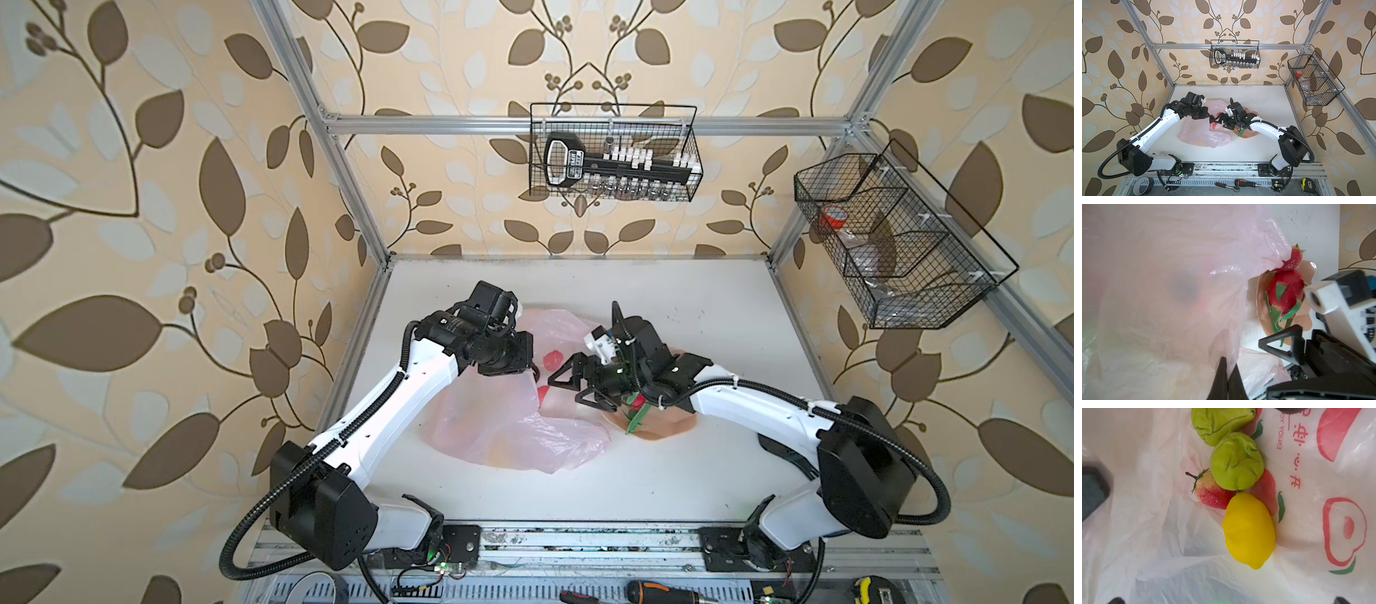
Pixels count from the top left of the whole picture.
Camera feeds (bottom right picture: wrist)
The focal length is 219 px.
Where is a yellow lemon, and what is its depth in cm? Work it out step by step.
Position in the image: (1248, 530)
Edge pixels: (1235, 559), (1263, 503)
Size in pixels = sqrt((1263 - 1235)^2 + (559 - 503)^2) = 63 px
Physical size: about 7.3 cm
Depth = focal length * physical size / size in pixels = 219 * 7.3 / 63 = 25.4 cm
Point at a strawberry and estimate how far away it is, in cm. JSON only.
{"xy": [1209, 493], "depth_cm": 29.5}
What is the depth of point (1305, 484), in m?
0.23
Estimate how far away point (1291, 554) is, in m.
0.26
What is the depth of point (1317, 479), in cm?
21.3
